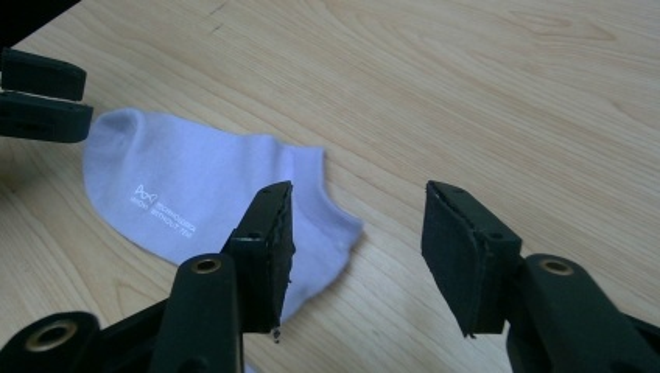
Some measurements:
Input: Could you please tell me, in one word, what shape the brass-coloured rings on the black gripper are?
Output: Round
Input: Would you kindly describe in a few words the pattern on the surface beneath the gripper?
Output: Light wood grain
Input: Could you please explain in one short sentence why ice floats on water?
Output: Ice floats because it is less dense than liquid water.
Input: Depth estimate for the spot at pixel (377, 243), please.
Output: The depth is 162 mm.
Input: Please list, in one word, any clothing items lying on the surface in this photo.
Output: Sock
